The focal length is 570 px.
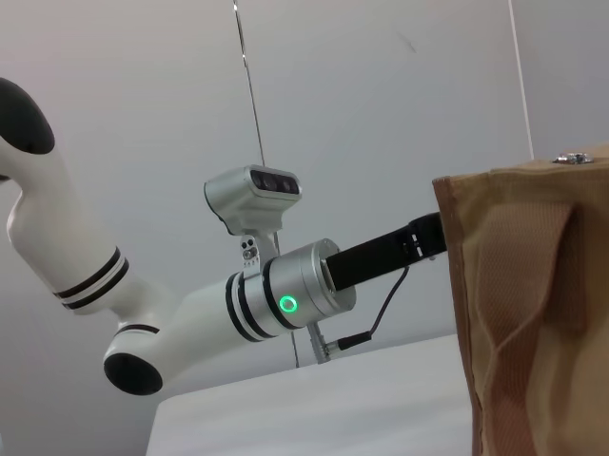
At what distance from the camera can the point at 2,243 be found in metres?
0.77

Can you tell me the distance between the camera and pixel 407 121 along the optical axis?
84.3cm

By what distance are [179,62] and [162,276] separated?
0.971ft

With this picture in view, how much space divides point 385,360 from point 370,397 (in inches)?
4.74

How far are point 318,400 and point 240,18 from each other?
51.9 centimetres

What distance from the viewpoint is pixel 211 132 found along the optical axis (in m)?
0.80

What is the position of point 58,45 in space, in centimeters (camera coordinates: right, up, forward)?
(-32.9, 24.1, 75.8)

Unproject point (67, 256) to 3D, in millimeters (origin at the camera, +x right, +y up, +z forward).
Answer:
(-186, -21, 442)

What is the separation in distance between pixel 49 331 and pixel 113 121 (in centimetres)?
29.5

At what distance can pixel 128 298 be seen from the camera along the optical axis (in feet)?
1.56

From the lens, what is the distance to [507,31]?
858 mm

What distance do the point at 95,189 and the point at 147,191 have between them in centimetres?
6.6

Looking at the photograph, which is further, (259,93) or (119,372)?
(259,93)

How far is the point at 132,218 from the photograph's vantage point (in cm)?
79.3

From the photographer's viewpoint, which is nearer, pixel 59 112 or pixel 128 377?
pixel 128 377

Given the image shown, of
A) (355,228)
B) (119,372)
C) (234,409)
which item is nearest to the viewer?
(119,372)

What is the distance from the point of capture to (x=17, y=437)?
0.78 meters

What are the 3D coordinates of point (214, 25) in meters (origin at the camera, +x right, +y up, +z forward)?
(-0.131, 0.277, 0.786)

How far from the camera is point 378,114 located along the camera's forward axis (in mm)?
835

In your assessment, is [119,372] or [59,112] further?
[59,112]

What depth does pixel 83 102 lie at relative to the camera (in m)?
0.77

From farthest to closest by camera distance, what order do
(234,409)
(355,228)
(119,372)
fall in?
(355,228)
(234,409)
(119,372)

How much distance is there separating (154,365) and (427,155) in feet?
1.75
